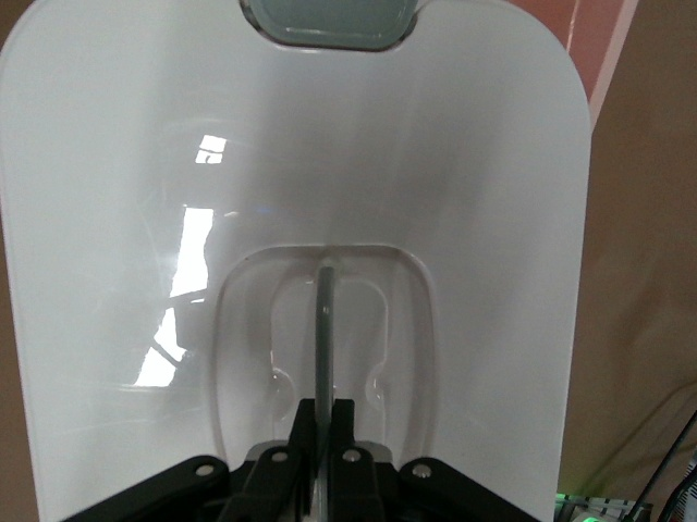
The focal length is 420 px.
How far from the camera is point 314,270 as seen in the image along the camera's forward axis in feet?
0.60

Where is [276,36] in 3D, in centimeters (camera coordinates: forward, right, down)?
(15.9, -2.9, -8.7)

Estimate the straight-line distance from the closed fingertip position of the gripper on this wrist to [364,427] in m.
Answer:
0.04

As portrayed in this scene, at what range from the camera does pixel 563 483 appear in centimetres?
59.1

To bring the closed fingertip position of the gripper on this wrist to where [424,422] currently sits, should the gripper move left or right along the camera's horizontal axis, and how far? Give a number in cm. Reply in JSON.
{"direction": "right", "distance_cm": 4.6}

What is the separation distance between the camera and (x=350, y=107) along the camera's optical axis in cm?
17.1

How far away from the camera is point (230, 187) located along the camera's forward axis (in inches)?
6.84

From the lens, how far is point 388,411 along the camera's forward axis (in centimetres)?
20.3

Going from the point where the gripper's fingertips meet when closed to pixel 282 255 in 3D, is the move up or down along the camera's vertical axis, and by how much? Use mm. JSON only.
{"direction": "up", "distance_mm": 67}

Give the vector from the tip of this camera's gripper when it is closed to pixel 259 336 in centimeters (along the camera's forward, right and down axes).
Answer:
(2.2, -3.0, -3.1)

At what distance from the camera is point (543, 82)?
0.18 meters

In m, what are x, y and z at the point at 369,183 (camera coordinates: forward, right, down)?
(0.180, 0.008, -0.035)

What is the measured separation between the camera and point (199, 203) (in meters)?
0.17

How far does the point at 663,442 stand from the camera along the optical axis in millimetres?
626

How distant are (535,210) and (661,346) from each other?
21.04 inches

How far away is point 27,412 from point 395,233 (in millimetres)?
166

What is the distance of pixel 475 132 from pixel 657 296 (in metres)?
0.52

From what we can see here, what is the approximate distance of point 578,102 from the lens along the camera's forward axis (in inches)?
7.14

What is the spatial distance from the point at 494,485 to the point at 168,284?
186 millimetres

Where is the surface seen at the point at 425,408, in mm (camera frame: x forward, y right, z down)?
(204, 36, 69)

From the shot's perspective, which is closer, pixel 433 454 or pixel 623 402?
pixel 433 454

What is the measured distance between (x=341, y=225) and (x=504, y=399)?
11.7cm

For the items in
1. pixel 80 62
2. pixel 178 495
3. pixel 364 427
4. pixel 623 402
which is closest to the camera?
pixel 178 495

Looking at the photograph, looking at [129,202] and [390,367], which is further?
[390,367]

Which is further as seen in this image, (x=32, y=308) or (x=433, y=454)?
(x=433, y=454)

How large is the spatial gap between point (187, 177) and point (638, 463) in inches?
29.46

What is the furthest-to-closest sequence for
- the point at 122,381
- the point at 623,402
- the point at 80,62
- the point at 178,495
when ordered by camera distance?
the point at 623,402 > the point at 122,381 > the point at 80,62 > the point at 178,495
